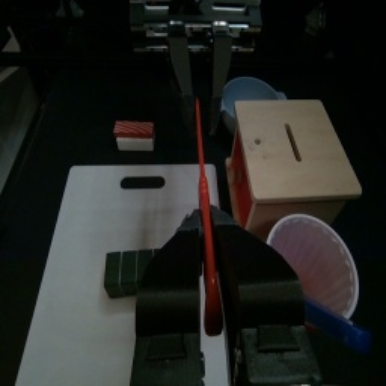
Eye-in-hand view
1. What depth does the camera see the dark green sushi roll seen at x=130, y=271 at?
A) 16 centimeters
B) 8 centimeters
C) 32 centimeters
C) 32 centimeters
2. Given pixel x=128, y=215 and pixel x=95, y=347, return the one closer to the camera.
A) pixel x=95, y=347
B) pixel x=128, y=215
A) pixel x=95, y=347
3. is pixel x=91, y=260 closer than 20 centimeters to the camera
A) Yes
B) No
B) No
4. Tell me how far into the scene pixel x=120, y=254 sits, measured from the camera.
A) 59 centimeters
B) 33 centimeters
B) 33 centimeters
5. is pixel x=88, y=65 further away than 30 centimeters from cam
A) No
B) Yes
B) Yes
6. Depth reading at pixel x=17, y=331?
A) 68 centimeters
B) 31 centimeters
B) 31 centimeters
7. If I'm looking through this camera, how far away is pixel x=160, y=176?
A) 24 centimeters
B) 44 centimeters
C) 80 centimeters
B) 44 centimeters
